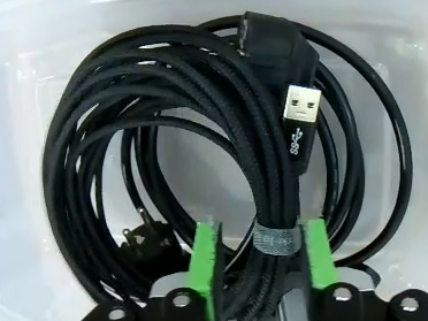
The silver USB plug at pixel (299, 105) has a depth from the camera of 171 mm.
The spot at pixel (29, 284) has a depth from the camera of 290 mm.
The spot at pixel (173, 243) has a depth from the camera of 251 mm.
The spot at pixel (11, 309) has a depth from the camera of 263 mm.
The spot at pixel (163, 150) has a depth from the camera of 268 mm.
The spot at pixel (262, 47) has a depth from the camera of 171 mm.
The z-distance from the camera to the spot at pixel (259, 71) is 173 mm.
